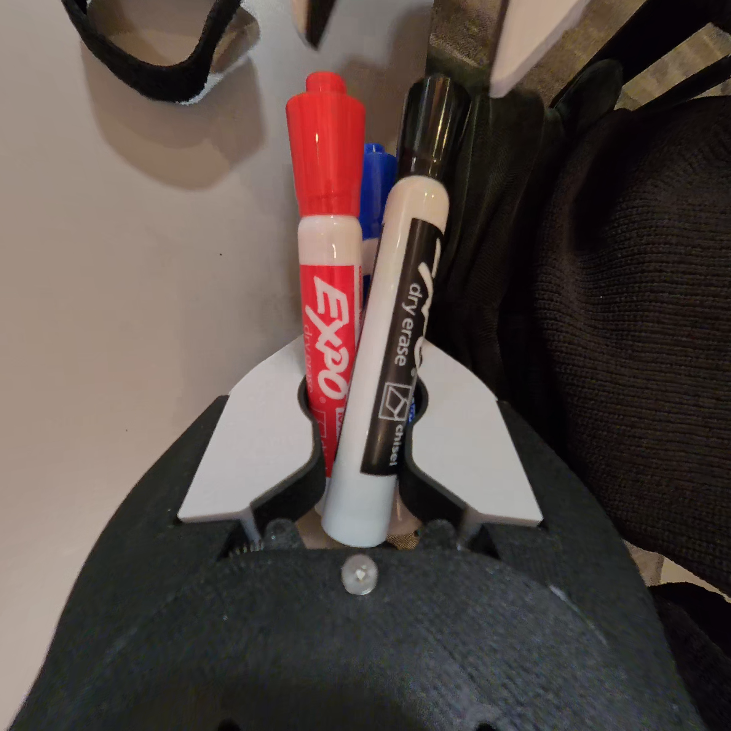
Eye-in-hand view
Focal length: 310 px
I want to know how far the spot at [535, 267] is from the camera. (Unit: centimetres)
Approximately 21.8 cm
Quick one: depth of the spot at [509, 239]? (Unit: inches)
Approximately 9.8 in
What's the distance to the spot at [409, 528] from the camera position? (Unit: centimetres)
Approximately 14.2 cm
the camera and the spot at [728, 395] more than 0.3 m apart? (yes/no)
No
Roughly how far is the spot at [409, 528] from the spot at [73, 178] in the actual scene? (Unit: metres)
Approximately 0.187 m
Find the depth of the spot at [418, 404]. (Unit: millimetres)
Approximately 100 mm
